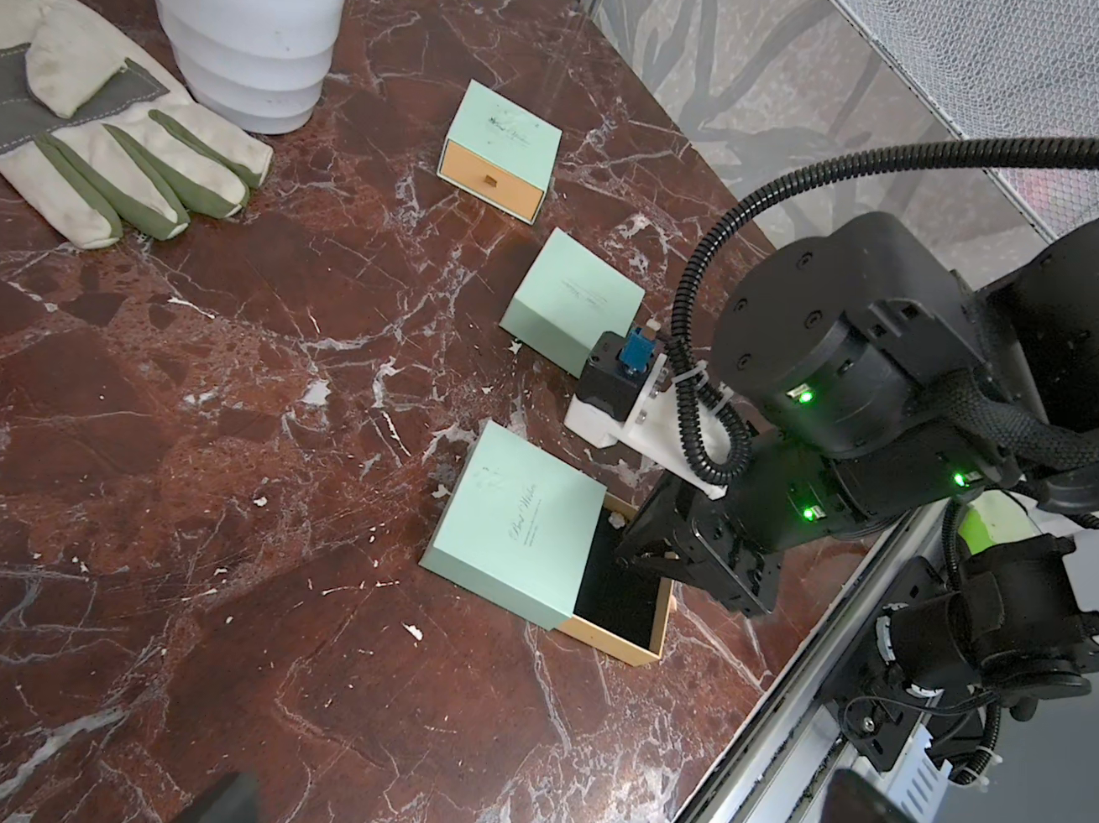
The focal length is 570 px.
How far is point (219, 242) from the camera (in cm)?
38.5
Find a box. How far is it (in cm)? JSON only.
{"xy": [501, 146], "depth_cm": 49.0}
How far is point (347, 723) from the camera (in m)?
0.300
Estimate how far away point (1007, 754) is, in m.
0.477
